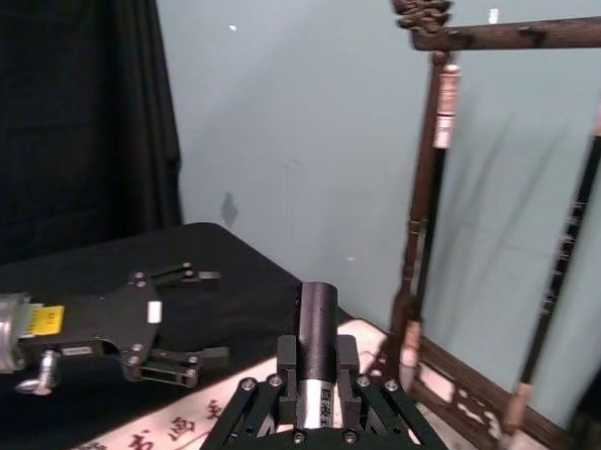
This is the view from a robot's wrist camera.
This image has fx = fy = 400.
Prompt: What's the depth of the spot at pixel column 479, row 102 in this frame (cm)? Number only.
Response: 33.7

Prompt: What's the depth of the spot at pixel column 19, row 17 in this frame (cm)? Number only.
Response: 69.6

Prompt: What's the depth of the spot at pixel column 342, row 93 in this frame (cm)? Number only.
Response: 46.1

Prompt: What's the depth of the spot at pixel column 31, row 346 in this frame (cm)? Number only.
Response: 26.7

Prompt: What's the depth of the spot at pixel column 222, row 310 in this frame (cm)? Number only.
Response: 52.8

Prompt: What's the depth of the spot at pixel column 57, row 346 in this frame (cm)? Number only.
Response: 27.2

